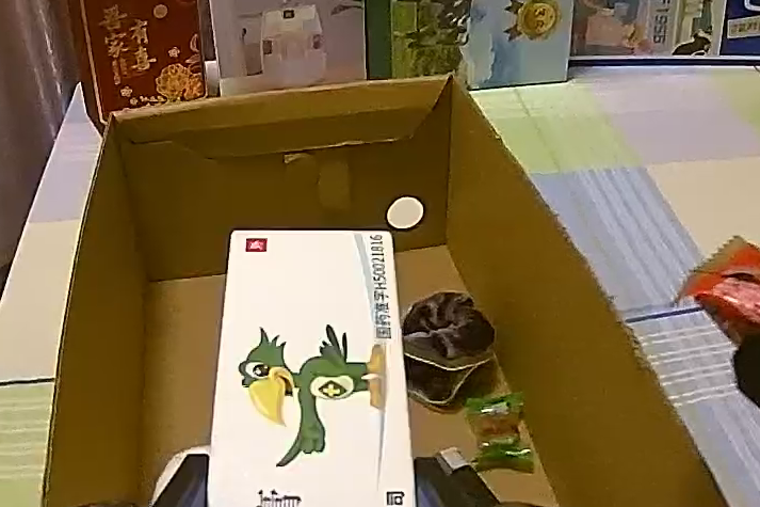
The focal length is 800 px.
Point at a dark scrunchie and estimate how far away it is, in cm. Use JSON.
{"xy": [446, 343], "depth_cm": 41.9}
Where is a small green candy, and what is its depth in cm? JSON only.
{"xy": [502, 431], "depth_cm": 40.7}
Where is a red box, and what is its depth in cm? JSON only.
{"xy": [140, 31], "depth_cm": 66.3}
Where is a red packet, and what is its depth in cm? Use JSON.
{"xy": [758, 303], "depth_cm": 16.8}
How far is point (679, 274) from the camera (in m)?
0.513
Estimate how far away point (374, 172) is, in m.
0.504
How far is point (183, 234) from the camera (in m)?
0.516
